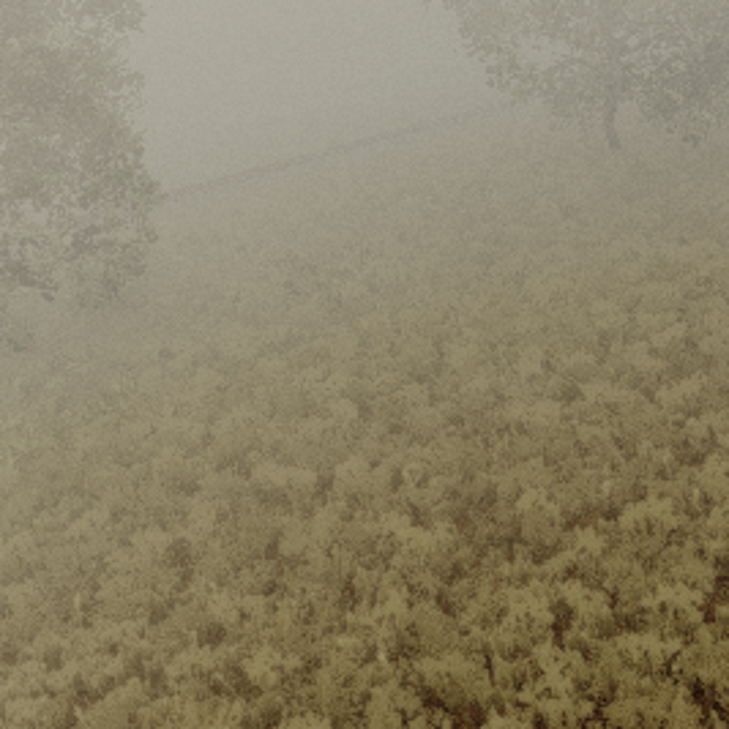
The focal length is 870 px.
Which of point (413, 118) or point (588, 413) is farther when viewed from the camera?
point (413, 118)

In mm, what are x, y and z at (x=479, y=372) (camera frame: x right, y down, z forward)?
(2045, 78, 15353)

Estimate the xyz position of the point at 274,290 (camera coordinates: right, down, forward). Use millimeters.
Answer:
(-2094, -1947, 22238)

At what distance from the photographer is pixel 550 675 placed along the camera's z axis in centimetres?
839

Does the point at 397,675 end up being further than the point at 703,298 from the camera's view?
No

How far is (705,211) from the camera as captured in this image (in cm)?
2194

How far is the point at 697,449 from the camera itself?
468 inches

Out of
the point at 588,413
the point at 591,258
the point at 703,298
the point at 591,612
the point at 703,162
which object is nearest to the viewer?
the point at 591,612

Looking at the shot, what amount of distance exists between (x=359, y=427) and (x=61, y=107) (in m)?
10.4

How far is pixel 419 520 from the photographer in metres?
12.4

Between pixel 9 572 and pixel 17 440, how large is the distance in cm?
395

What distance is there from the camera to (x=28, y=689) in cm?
1065

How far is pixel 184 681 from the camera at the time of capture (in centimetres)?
1032

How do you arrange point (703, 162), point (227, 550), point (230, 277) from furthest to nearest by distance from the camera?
point (703, 162) → point (230, 277) → point (227, 550)

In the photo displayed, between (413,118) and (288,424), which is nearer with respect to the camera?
(288,424)

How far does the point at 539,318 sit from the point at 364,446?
5196mm

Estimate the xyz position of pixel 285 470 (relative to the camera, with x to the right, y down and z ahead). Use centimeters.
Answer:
(-101, 137, 1328)

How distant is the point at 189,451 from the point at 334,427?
8.27ft

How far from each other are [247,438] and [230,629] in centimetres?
428

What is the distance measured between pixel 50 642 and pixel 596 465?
683 cm

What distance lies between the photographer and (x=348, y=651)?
1002 centimetres

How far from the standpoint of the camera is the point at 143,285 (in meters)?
27.7
